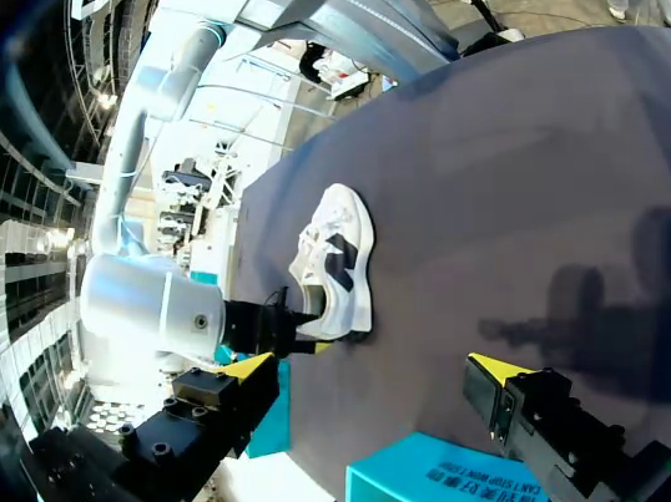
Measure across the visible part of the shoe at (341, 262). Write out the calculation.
Actual size ≈ 13.1 cm
Opposite edges: (292, 261), (368, 263)
Size in pixels = sqrt((368 - 292)^2 + (263 - 261)^2) = 76 px
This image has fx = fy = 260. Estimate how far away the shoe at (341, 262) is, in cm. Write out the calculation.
Depth = focal length * actual size / size in pixels = 260 * 13.1 / 76 = 44.8 cm
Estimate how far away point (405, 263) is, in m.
0.413
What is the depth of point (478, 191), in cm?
33.7
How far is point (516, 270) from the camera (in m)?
0.288
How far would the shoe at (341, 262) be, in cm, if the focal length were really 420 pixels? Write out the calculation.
Depth = focal length * actual size / size in pixels = 420 * 13.1 / 76 = 72.4 cm
